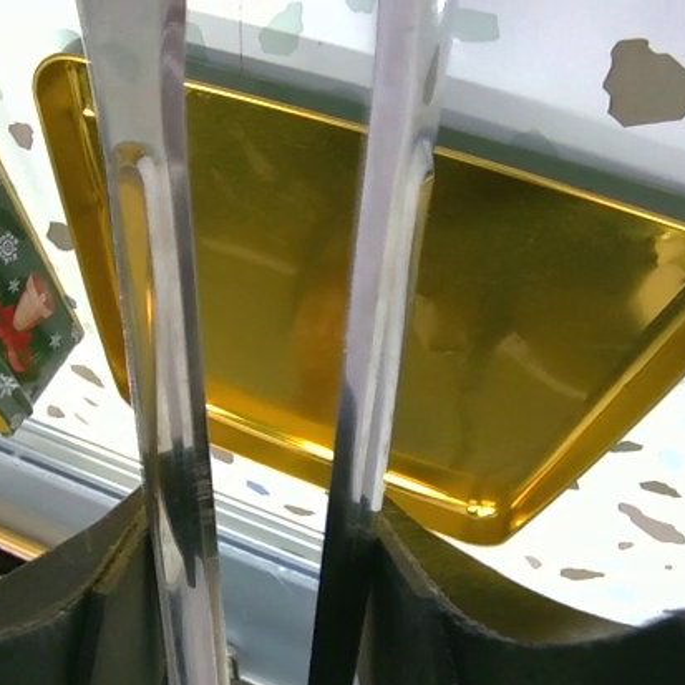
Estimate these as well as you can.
The gold tin seen at [568, 302] lies roughly four inches from the fingertips.
